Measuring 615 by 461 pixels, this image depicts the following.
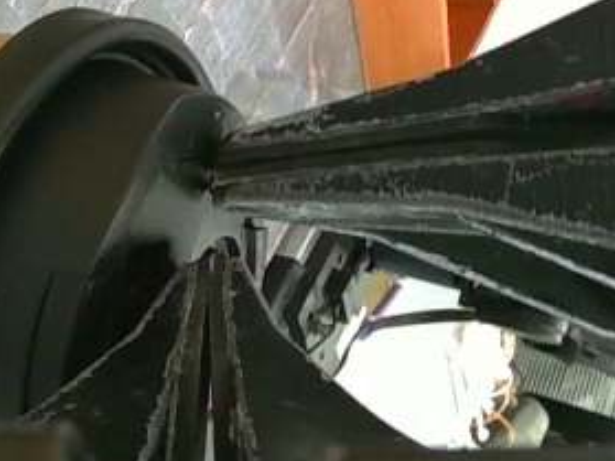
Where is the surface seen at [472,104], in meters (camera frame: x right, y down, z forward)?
(0.022, -0.017, 0.120)

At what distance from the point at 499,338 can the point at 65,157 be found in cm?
98.2

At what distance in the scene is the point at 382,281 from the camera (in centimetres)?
57.0

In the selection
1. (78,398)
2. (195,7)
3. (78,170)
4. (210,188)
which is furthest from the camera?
(195,7)

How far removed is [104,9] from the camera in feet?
0.89

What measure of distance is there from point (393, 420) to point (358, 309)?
21.0 centimetres

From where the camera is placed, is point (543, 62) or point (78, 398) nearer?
point (78, 398)

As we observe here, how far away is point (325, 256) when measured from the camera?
47.6 cm

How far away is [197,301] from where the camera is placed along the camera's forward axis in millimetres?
126

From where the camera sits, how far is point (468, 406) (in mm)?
975

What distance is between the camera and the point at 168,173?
124 millimetres

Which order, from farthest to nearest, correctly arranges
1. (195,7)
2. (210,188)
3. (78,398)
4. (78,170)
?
(195,7) > (210,188) > (78,170) > (78,398)

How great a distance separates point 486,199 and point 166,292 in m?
0.05

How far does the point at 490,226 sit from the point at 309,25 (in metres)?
0.30

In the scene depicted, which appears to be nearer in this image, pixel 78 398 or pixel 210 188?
pixel 78 398

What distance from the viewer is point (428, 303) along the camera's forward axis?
0.68 m

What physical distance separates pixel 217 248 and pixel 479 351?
0.83 meters

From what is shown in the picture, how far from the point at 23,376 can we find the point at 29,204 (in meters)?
0.02

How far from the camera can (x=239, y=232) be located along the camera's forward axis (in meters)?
0.16

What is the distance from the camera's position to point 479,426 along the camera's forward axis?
1093 millimetres

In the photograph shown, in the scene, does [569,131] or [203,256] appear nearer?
[569,131]

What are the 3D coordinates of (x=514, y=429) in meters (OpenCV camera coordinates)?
(0.329, 0.317, 1.462)

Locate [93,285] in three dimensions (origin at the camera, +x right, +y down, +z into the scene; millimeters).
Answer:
(-27, 7, 108)
